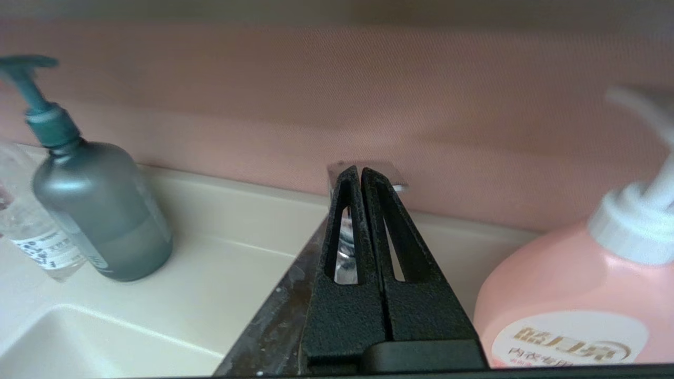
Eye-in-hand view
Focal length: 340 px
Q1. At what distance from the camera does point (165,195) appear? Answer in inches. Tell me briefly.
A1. The range from the camera to point (165,195) is 14.3 in.

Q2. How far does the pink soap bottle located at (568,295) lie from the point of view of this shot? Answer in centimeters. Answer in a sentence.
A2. The pink soap bottle located at (568,295) is at a depth of 17.5 cm.

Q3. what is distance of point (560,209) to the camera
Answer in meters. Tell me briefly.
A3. The camera is separated from point (560,209) by 0.250 m.

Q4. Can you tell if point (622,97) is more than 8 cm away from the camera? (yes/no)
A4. Yes.

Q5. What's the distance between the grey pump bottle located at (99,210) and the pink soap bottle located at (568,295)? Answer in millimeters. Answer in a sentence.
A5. As the crow flies, the grey pump bottle located at (99,210) to the pink soap bottle located at (568,295) is 351 mm.

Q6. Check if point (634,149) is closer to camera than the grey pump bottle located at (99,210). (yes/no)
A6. Yes.

